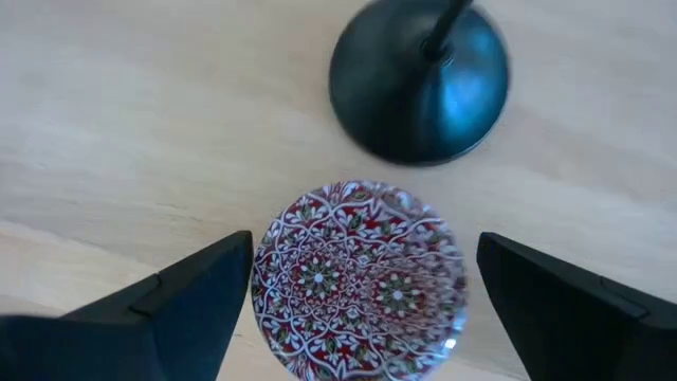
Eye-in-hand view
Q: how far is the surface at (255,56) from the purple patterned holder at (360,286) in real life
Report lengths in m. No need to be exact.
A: Estimated: 0.10 m.
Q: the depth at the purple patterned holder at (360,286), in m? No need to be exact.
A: Its depth is about 0.10 m.
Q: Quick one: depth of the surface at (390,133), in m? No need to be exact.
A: I'd say 0.13 m.
